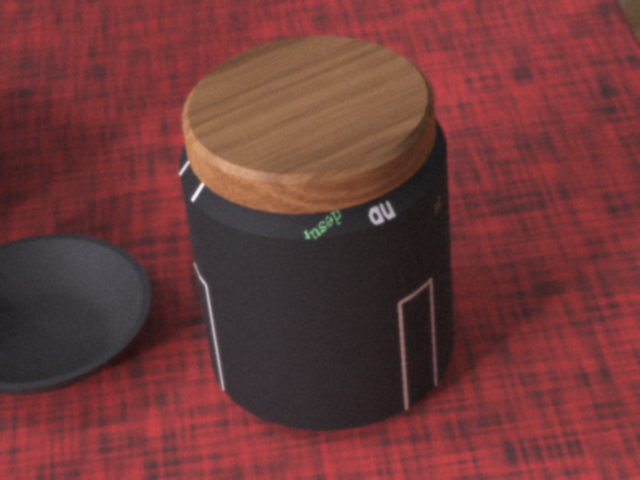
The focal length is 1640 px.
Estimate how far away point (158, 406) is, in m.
0.561
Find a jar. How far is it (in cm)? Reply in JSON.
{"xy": [320, 231], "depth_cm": 48.6}
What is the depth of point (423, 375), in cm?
54.0
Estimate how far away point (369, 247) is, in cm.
49.2
